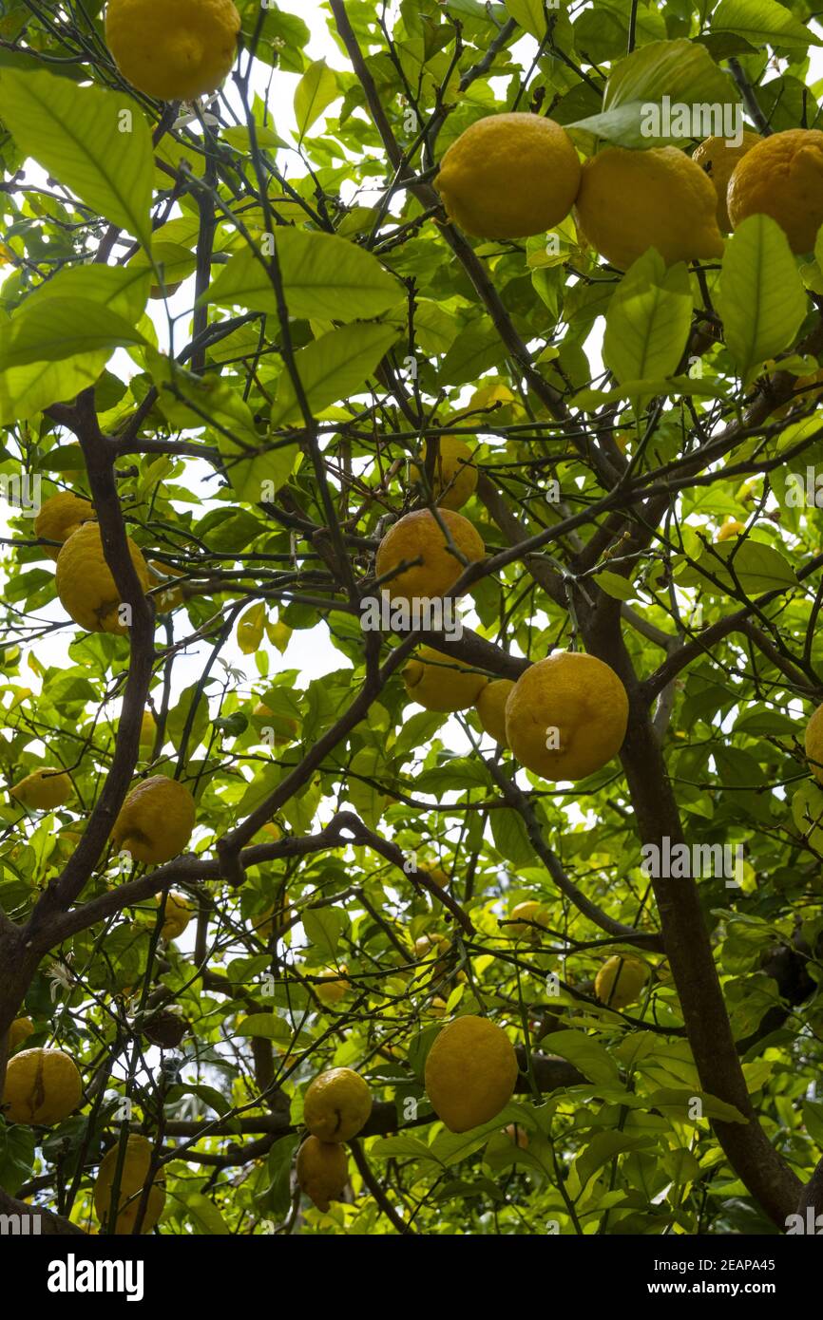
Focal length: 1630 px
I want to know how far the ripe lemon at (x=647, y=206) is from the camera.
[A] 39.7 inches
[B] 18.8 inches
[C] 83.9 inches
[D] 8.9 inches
[A] 39.7 inches
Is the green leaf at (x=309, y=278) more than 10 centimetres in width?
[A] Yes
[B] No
[B] No
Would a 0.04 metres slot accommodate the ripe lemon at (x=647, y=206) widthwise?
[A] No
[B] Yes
[A] No
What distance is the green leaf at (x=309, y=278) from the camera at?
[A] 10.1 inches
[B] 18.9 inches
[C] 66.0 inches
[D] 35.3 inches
[D] 35.3 inches
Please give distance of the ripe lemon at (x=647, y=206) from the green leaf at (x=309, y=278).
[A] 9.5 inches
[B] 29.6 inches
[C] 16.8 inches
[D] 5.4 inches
[A] 9.5 inches
